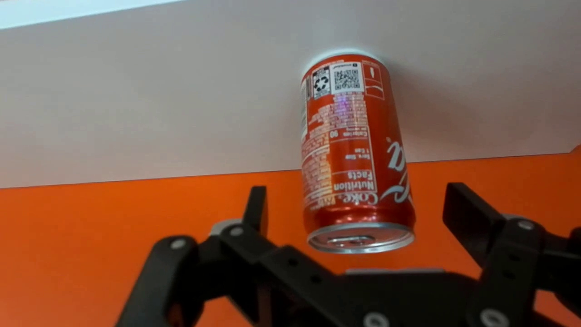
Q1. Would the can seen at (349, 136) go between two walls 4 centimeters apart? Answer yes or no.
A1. no

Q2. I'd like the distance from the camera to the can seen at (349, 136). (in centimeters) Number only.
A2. 17.4

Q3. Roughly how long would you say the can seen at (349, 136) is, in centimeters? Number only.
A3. 11.6

